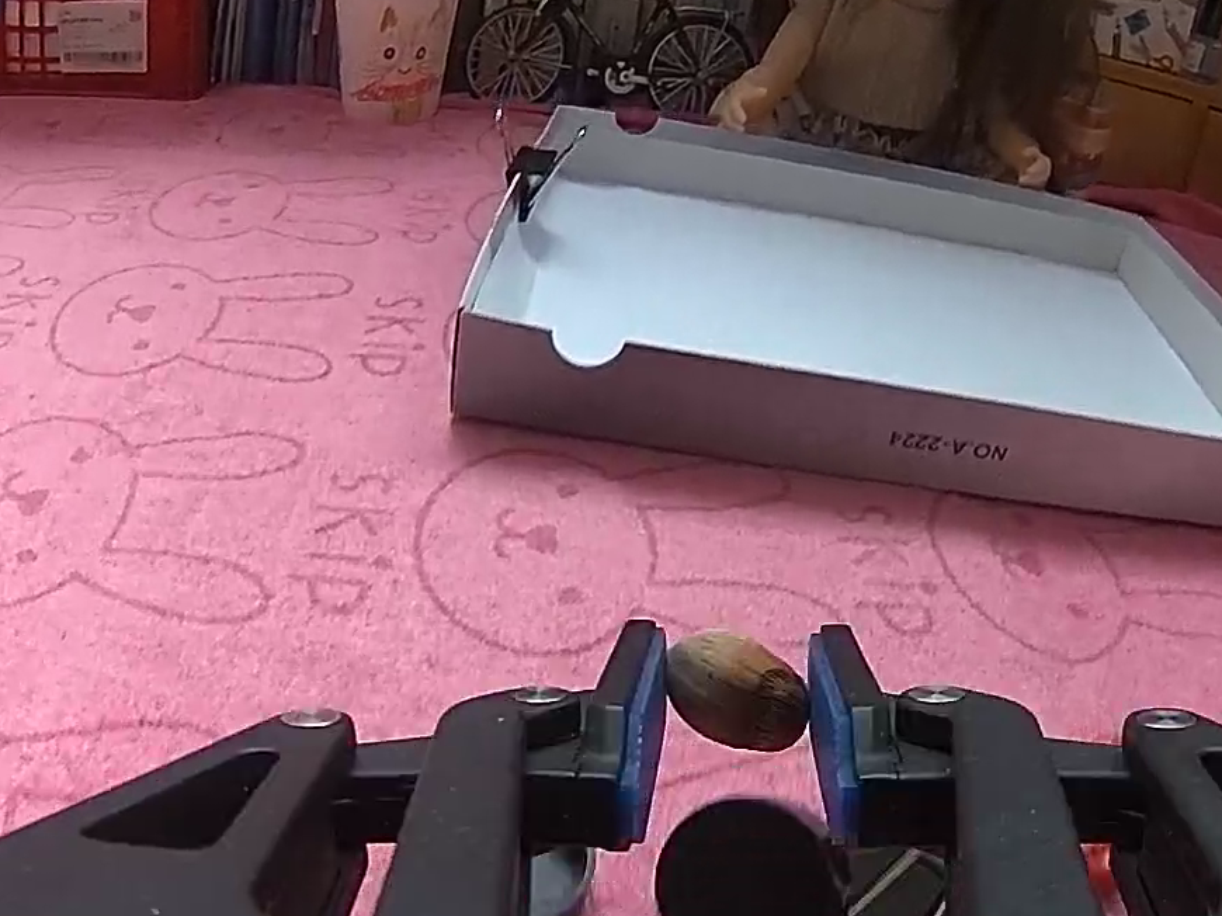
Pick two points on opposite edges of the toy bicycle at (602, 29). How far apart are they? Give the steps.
Real size: about 15.9 cm
Opposite edges: (481, 21), (745, 39)
Apparent size = sqrt((745 - 481)^2 + (39 - 21)^2) = 265 px
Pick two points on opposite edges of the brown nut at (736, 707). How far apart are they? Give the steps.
Real size: about 1.7 cm
Opposite edges: (736, 635), (736, 748)
Apparent size = 748 - 635 = 113 px
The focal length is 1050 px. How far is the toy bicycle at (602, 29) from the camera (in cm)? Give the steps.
Depth = focal length * real size / apparent size = 1050 * 15.9 / 265 = 63.0 cm
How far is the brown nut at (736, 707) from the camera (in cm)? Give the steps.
Depth = focal length * real size / apparent size = 1050 * 1.7 / 113 = 15.8 cm
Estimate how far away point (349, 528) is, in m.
0.26
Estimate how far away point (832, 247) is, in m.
0.48
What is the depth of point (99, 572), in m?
0.22
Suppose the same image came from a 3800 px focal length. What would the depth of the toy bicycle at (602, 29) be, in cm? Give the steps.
Depth = focal length * real size / apparent size = 3800 * 15.9 / 265 = 228.0 cm
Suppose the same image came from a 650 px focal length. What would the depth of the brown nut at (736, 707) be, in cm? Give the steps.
Depth = focal length * real size / apparent size = 650 * 1.7 / 113 = 9.8 cm
